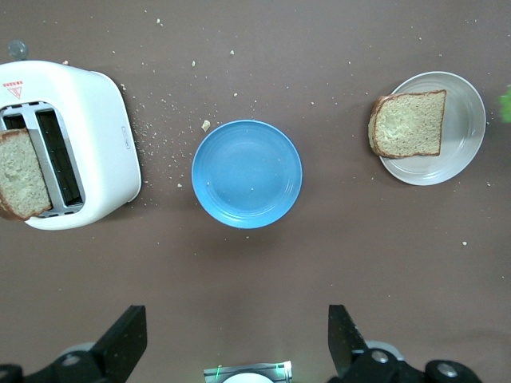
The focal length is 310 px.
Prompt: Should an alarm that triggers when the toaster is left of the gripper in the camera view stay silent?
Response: no

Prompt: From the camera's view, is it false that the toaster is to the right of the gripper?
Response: yes

